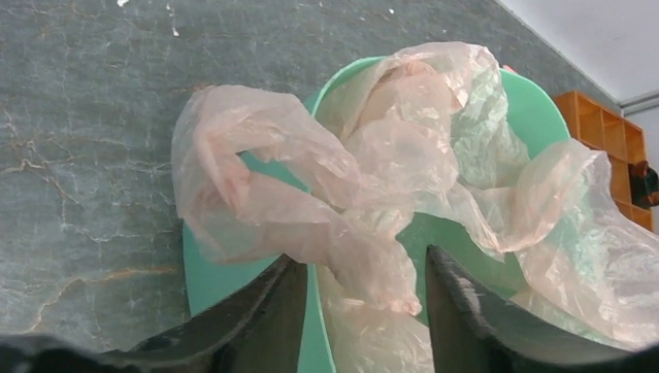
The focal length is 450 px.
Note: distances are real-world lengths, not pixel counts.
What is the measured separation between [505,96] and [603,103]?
0.786m

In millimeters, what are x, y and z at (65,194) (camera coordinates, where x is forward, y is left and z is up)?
(362, 203, -6)

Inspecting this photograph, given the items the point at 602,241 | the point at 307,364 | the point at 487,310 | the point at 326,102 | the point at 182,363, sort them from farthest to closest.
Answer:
the point at 602,241 > the point at 326,102 > the point at 307,364 > the point at 487,310 > the point at 182,363

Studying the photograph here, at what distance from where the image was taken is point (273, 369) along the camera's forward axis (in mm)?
98

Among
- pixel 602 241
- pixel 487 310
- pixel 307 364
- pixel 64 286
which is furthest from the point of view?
pixel 64 286

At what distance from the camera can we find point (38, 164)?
1.171 ft

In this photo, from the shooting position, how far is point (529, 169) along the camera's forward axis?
0.865 ft

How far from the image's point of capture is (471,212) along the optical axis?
0.212 m

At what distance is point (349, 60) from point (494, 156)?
31.5 centimetres

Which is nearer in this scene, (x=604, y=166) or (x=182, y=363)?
(x=182, y=363)

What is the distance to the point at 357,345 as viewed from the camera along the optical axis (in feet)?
0.643

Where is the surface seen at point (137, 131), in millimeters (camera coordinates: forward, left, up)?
(398, 163, 47)

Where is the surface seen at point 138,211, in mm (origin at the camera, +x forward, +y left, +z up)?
(386, 158, -21)

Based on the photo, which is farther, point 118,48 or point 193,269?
point 118,48

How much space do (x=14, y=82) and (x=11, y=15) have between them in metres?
0.054

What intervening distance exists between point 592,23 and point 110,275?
83.4 centimetres

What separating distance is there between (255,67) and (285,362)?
1.308 ft

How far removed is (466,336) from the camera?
0.274ft

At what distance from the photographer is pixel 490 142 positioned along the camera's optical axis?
10.00 inches

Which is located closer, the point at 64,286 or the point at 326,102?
the point at 326,102

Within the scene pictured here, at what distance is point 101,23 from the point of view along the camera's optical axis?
1.311 feet

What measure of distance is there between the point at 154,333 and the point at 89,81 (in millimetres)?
213

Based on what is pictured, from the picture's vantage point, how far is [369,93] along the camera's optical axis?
20.6 centimetres
